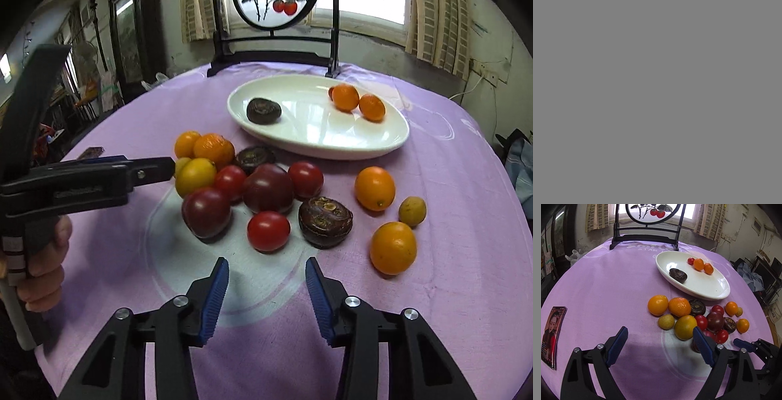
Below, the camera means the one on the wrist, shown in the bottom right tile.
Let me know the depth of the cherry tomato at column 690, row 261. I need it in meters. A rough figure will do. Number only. 0.31
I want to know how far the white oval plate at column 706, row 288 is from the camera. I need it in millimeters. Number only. 245
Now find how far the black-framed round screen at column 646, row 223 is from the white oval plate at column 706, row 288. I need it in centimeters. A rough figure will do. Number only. 43
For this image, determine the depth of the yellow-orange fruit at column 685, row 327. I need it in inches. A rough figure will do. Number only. 5
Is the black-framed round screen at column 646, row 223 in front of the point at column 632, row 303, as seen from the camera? No.
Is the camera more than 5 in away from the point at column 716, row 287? Yes.
